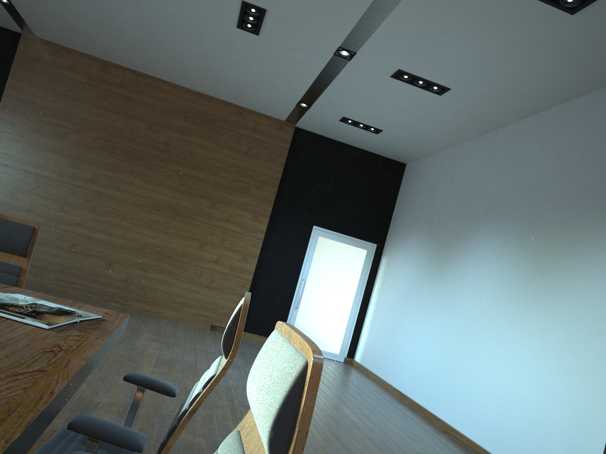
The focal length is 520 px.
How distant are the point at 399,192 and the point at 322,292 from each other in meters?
2.27

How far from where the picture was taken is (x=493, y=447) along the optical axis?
16.4 ft

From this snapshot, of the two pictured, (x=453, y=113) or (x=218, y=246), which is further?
(x=218, y=246)

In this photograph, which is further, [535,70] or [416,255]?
[416,255]

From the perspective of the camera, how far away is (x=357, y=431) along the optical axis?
4.85 metres

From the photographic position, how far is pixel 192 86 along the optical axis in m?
8.39

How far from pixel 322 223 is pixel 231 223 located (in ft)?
5.20

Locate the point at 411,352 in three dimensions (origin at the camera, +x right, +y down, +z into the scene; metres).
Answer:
(1.49, 1.39, 7.21)

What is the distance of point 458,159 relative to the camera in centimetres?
746

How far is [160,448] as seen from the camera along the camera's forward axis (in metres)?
1.57

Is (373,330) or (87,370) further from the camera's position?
(373,330)

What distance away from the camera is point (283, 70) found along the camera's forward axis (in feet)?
21.9

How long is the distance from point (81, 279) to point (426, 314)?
5.27 m

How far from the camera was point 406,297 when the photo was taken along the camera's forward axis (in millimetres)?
7841

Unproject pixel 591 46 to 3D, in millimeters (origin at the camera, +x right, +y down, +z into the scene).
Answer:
(2385, -1695, 4335)

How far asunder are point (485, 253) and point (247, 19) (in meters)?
3.72

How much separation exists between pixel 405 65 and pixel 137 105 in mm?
4657

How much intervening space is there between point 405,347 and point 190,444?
458 cm

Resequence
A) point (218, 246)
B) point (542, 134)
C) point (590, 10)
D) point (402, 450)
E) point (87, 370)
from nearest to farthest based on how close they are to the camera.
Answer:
point (87, 370) → point (590, 10) → point (402, 450) → point (542, 134) → point (218, 246)

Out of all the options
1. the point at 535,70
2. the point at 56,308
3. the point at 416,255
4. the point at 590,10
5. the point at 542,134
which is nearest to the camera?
the point at 56,308

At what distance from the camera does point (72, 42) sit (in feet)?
25.7

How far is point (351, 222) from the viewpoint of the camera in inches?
363

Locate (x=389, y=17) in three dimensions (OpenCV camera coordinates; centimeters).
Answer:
(78, -212, 475)
